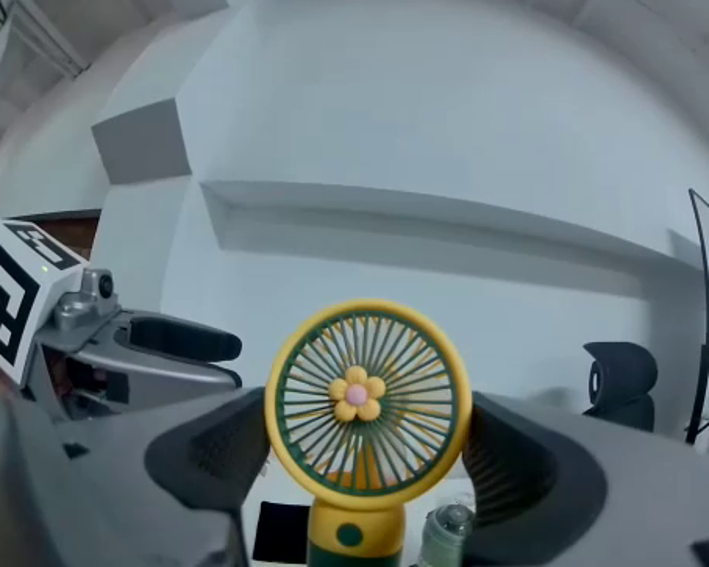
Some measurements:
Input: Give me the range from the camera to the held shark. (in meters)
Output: I'd need a view that shows the held shark, and this one doesn't.
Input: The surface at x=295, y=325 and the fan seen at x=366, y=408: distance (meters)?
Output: They're about 0.605 meters apart.
